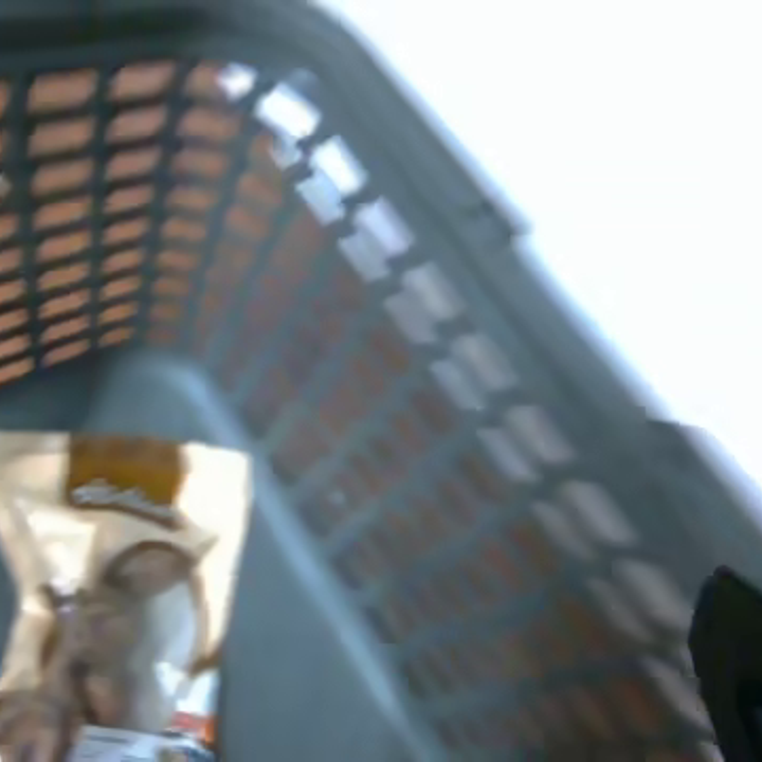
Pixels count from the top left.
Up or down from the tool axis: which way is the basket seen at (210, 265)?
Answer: The gripper should go down.
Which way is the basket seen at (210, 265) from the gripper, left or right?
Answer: Left, I think.
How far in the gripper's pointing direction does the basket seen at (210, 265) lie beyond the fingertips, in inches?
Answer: The basket seen at (210, 265) is 11.2 inches ahead.
